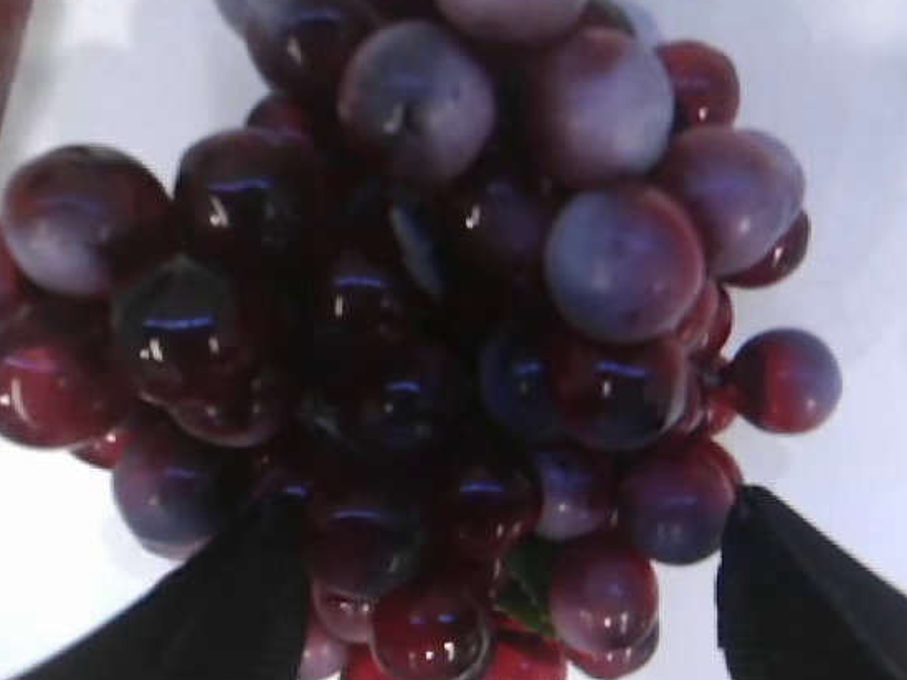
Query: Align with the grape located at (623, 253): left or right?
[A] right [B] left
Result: A
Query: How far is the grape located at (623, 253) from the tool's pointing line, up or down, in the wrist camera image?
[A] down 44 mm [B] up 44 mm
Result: B
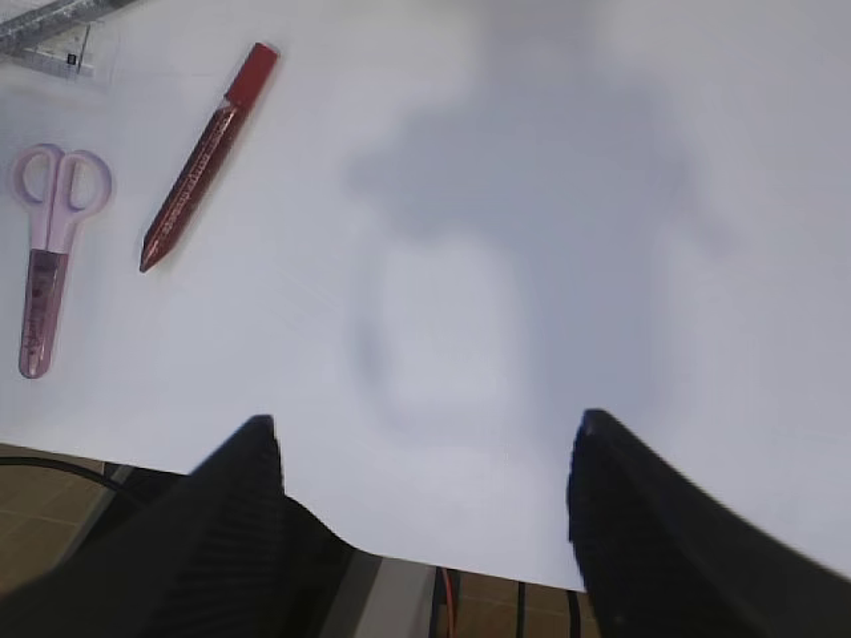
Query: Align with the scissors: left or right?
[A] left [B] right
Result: A
